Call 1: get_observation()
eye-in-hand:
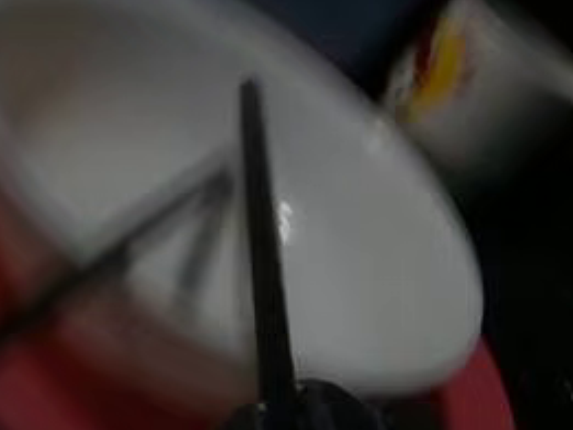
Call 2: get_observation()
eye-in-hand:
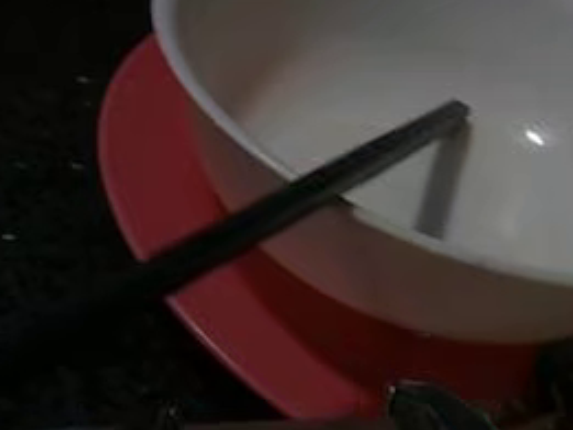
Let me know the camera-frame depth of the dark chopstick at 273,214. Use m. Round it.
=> 0.16
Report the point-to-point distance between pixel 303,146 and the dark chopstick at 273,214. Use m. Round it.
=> 0.10
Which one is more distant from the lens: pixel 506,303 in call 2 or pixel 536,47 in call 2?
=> pixel 536,47 in call 2
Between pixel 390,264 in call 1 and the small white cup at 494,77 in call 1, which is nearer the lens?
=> pixel 390,264 in call 1
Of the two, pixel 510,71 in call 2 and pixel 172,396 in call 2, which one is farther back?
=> pixel 510,71 in call 2
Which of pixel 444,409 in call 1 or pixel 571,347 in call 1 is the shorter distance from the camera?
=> pixel 444,409 in call 1
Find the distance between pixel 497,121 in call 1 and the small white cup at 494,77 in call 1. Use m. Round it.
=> 0.02
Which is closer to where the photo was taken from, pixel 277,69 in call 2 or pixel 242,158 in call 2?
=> pixel 242,158 in call 2
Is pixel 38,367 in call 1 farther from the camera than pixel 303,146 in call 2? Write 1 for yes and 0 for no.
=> 0
